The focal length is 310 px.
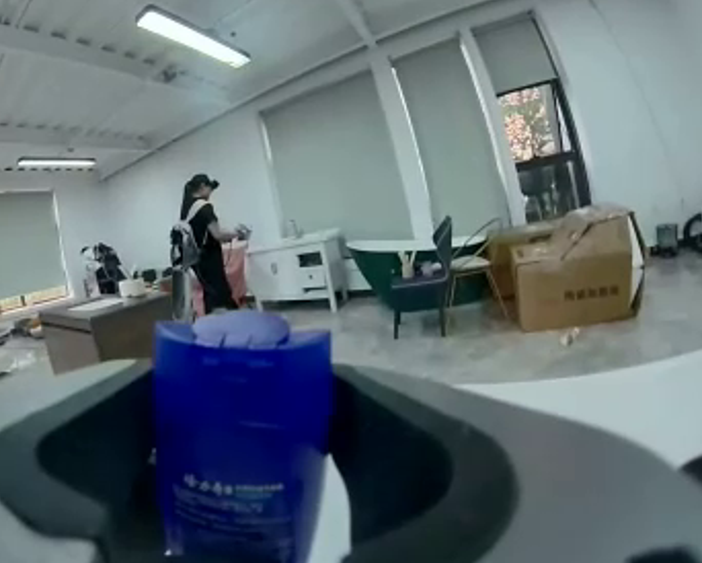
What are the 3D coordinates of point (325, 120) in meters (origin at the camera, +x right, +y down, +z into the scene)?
(-0.213, -1.796, 3.193)

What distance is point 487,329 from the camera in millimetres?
2239

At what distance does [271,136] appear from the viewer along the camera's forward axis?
3.377 m

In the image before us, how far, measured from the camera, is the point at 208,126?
3417mm

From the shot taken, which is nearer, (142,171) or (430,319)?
(430,319)

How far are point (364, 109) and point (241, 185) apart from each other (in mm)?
1757

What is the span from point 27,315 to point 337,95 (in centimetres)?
546.5

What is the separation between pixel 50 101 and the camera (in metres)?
1.748

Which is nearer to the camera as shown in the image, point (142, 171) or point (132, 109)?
point (132, 109)

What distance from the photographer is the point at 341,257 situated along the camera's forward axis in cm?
344.1

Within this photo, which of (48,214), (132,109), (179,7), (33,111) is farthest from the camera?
(48,214)

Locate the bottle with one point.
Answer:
[239, 448]

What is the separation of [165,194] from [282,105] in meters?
2.248

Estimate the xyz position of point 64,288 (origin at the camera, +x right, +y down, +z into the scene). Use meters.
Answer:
(-4.532, 0.352, 3.660)

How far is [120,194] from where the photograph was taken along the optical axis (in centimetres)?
404.9

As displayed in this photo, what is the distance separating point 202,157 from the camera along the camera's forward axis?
11.701 ft

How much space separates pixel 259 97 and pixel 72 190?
357.6 centimetres

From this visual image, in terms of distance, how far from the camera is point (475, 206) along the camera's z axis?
3144 mm
